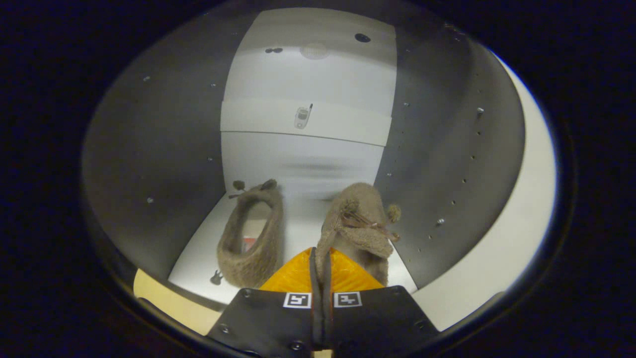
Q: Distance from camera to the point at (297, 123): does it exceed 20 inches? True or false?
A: false
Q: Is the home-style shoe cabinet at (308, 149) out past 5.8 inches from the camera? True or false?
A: true
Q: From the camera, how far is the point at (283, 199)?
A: 13.5 inches
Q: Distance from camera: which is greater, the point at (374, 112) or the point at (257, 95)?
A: the point at (374, 112)
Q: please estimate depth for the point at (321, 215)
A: 11.9 inches
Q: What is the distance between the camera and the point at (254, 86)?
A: 9.0 inches
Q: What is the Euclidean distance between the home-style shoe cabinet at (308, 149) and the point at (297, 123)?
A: 2.4 inches
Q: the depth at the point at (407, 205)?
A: 8.8 inches
